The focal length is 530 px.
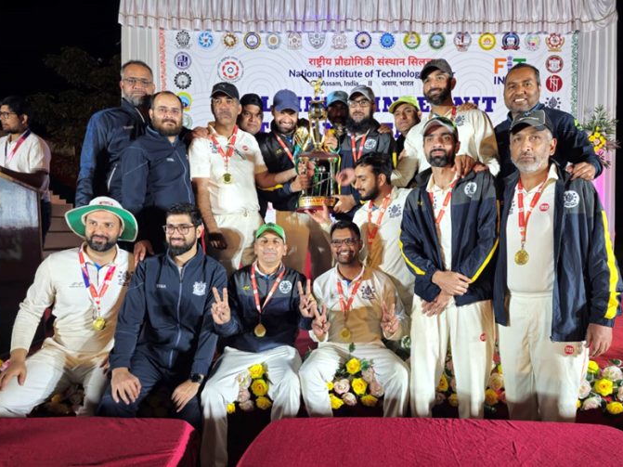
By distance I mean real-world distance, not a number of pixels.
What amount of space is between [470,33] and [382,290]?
462 cm

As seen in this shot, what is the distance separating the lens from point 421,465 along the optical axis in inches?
77.6

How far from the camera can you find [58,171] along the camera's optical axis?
1184 cm

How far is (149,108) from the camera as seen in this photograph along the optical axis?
4.26 meters

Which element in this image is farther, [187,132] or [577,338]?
[187,132]

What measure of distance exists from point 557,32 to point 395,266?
15.4 ft

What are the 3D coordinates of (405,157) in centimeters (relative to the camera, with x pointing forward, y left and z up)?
(431, -76, 61)

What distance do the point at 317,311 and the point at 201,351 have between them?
0.80 m

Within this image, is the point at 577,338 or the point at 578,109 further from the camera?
the point at 578,109

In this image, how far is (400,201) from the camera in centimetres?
413

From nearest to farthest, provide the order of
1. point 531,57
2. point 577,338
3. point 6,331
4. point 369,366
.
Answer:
point 577,338 → point 369,366 → point 6,331 → point 531,57

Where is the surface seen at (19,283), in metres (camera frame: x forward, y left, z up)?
(4.35, 2.39, -0.41)

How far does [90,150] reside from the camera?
13.4ft

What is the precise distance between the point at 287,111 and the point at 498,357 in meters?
2.78

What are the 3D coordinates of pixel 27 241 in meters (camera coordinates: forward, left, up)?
(4.42, 2.36, -0.07)

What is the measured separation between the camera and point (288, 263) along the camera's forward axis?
4.59m

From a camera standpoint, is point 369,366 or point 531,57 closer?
point 369,366

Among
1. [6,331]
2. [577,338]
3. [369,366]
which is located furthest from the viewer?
[6,331]

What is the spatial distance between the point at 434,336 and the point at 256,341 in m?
1.21

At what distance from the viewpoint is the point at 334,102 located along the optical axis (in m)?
4.76

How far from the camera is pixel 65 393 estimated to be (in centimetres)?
348

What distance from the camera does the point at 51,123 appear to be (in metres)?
11.4

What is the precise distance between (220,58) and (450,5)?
9.99ft
